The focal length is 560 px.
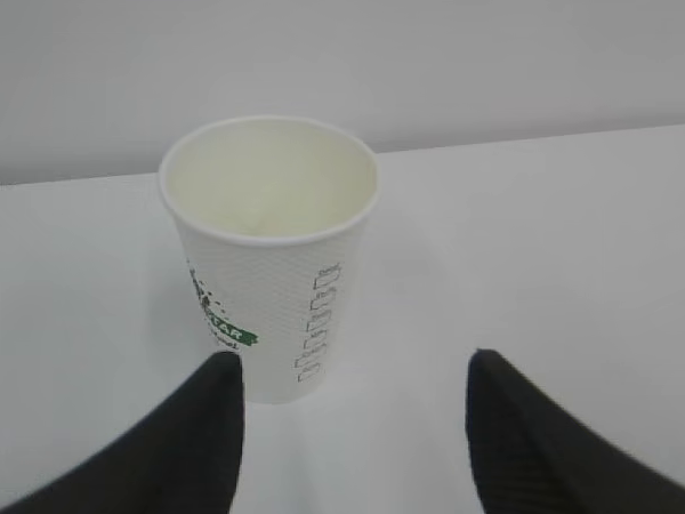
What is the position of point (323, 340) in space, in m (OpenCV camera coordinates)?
(-0.008, 0.037, 0.248)

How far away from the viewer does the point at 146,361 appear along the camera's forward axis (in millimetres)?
285

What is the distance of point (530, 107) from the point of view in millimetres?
493

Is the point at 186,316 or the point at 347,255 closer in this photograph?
the point at 347,255

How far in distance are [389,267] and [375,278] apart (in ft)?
0.045

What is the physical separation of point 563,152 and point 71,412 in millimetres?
404

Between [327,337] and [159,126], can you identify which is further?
[159,126]

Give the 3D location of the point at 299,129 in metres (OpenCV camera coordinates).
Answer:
(-0.019, -0.056, 0.246)

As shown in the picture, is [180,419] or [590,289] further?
[590,289]

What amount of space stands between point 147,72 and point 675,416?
0.371 m

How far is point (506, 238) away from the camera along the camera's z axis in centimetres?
37.8

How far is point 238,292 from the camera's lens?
0.206 metres

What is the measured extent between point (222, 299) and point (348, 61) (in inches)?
10.26

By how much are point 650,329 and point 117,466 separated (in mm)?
321

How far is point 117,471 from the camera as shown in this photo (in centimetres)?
7.5

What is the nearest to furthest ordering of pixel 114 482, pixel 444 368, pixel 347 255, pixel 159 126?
pixel 114 482 → pixel 347 255 → pixel 444 368 → pixel 159 126

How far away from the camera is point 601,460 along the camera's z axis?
0.076m

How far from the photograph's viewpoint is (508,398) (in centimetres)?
9.4

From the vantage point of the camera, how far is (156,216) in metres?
0.372

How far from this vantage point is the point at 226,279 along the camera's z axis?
0.663 feet

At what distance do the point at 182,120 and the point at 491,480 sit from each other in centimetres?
36.9

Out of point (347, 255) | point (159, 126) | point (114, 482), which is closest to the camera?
point (114, 482)

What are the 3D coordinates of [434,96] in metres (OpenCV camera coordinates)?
(0.075, -0.131, 0.456)
